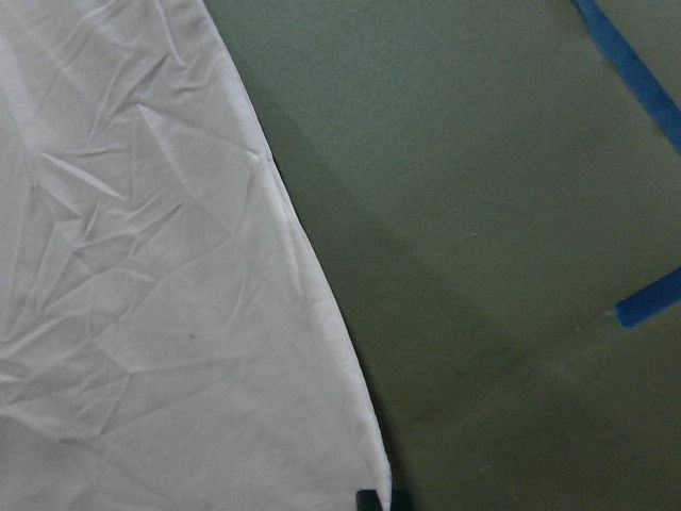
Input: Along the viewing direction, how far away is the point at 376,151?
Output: The camera is 21.2cm from the point at 376,151.
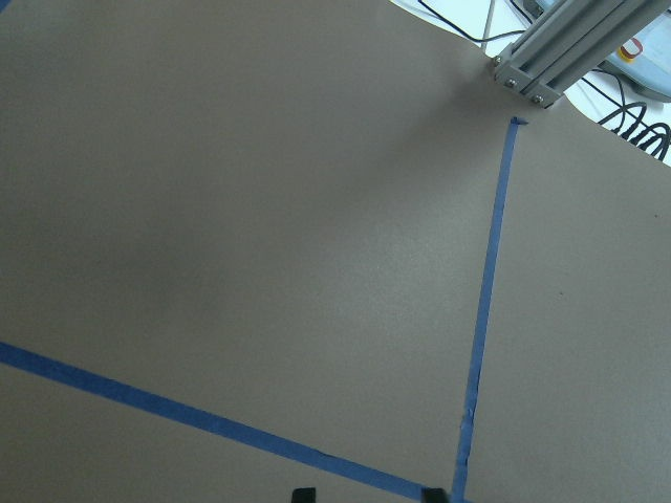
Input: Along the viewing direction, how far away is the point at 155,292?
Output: The camera is 29.5cm from the point at 155,292.
